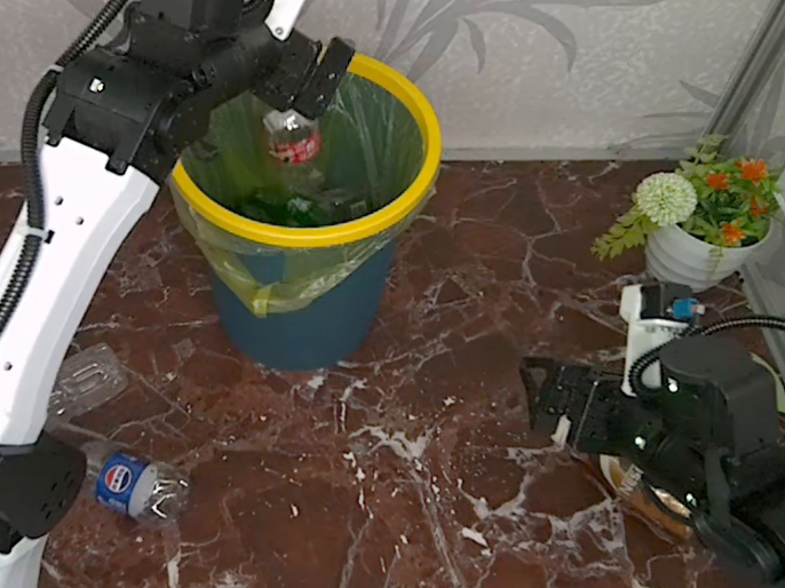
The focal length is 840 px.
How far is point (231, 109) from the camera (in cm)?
93.2
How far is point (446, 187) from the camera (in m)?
1.219
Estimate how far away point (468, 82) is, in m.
1.197
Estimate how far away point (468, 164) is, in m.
1.235
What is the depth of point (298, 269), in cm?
82.3
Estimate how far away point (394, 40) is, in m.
1.140
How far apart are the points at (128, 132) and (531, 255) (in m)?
0.771
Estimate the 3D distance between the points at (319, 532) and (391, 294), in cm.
32.8
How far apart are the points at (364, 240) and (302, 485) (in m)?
0.306
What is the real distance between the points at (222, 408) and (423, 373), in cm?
24.4
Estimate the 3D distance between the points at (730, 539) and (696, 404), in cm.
8.5
